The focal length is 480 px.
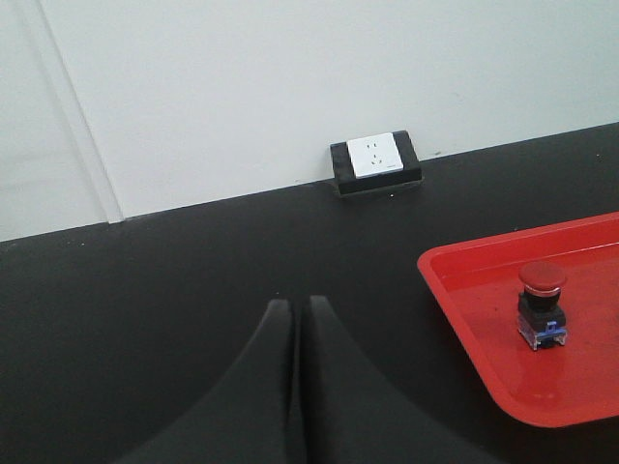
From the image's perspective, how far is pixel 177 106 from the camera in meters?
0.851

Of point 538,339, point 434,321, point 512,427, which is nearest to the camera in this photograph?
point 512,427

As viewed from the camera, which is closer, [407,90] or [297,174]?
[407,90]

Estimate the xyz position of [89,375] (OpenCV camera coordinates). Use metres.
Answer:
(-0.234, 0.183, 0.536)

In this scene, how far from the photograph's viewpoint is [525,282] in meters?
0.423

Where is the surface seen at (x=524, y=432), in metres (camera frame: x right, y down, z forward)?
(0.175, 0.173, 0.377)

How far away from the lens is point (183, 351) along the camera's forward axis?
1.781 ft

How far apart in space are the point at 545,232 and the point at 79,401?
0.548 m

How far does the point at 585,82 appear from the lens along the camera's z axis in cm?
87.5

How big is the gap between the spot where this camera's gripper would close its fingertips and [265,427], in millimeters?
56

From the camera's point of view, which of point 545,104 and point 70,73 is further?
point 545,104

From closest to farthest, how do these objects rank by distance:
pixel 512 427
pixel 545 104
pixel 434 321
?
pixel 512 427 < pixel 434 321 < pixel 545 104

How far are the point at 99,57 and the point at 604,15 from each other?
86.3cm

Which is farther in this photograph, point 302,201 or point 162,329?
point 302,201

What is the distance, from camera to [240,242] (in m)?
0.756

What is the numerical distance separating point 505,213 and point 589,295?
205mm

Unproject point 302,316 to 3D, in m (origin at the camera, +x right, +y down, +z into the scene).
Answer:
(0.001, 0.023, 0.104)

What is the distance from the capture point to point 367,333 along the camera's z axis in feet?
1.680

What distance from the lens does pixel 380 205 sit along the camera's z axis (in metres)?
0.779

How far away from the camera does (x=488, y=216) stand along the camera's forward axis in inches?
27.03

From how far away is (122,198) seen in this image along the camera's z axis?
0.920 meters

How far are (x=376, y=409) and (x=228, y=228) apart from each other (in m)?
0.749

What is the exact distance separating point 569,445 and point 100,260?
0.687 m

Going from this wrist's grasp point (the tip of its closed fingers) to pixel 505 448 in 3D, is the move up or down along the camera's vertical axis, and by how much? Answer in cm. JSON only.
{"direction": "down", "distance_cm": 15.1}

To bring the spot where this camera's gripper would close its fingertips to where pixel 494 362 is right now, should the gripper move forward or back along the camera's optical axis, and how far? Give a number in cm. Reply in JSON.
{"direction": "forward", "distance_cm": 32.1}

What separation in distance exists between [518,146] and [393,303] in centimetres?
50.9

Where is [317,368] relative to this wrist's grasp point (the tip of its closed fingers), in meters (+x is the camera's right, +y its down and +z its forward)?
(0.003, -0.002, -0.035)
